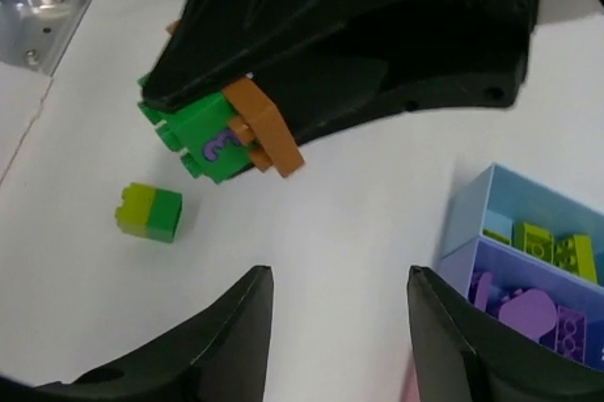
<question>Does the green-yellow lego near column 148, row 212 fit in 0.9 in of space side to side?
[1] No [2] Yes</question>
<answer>1</answer>
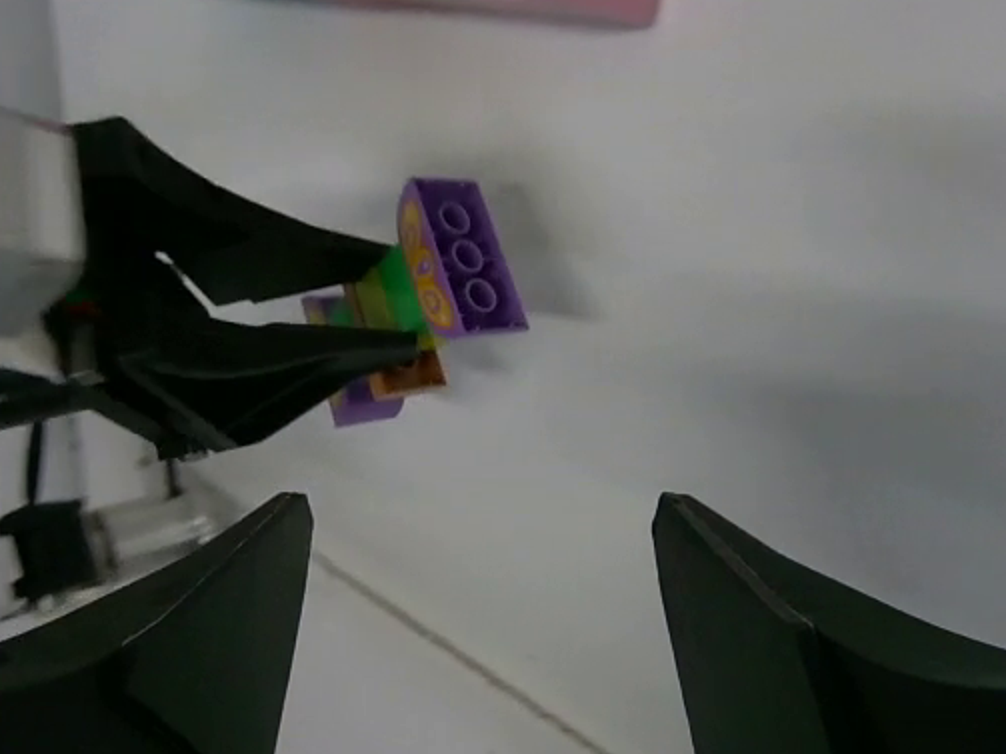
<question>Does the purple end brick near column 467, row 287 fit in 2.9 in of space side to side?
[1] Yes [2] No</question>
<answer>1</answer>
